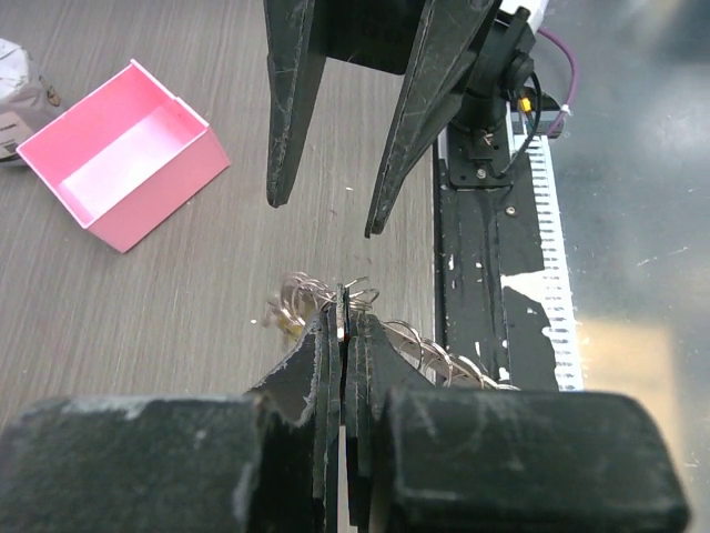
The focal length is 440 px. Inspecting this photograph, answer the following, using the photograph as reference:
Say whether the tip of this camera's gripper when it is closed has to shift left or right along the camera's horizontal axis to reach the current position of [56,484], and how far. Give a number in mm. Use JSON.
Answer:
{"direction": "left", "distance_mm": 18}

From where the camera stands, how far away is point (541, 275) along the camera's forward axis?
45.0cm

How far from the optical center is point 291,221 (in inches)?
19.67

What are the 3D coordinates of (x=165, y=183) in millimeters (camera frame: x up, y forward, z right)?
(93, 476, -209)

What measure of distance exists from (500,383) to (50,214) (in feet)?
1.828

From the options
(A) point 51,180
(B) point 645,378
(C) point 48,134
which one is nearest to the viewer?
(B) point 645,378

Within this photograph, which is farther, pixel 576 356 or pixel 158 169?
pixel 158 169

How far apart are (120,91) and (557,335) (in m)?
0.566

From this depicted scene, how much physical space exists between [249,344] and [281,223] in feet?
0.463

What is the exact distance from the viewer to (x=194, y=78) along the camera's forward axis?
592 millimetres

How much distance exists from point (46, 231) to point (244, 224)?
249 mm

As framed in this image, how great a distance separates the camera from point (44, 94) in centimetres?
50.6

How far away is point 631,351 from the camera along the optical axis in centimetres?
41.6

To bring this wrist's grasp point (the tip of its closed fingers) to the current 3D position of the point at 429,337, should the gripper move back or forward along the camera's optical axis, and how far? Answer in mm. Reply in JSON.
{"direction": "forward", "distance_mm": 291}

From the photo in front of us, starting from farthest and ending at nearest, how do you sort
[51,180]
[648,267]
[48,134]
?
1. [51,180]
2. [48,134]
3. [648,267]

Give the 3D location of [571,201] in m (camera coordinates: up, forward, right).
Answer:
(0.074, 0.478, 0.238)

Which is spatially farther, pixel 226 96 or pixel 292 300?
pixel 226 96

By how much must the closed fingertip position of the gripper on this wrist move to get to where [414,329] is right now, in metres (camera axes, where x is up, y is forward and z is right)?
(-0.043, 0.293, 0.062)

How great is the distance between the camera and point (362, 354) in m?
0.102

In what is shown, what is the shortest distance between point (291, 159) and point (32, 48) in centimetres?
72.8

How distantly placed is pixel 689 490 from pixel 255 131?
580 millimetres

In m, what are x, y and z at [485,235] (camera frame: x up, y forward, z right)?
(0.036, 0.472, 0.140)

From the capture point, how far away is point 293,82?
0.454ft

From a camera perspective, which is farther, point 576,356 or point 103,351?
point 103,351

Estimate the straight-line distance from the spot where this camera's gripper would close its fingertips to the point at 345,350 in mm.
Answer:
35

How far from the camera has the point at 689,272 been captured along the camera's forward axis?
438 mm

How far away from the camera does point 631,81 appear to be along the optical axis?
1.729 ft
